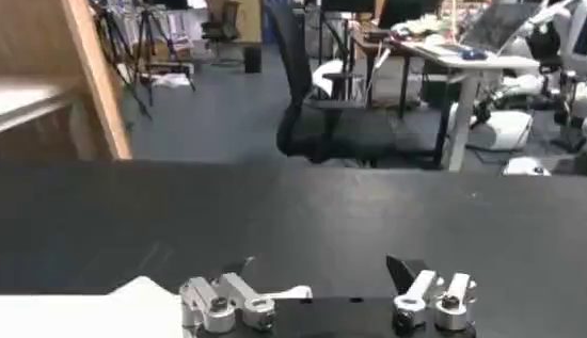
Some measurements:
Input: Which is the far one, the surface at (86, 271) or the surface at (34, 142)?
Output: the surface at (34, 142)
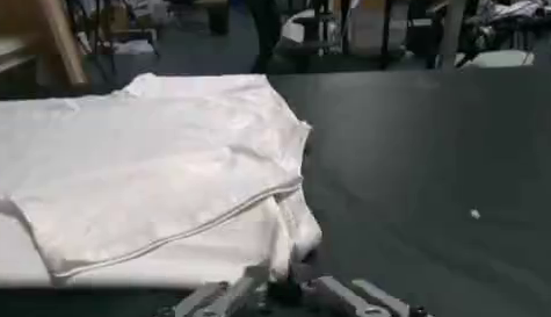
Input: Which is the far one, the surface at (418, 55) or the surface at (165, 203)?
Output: the surface at (418, 55)
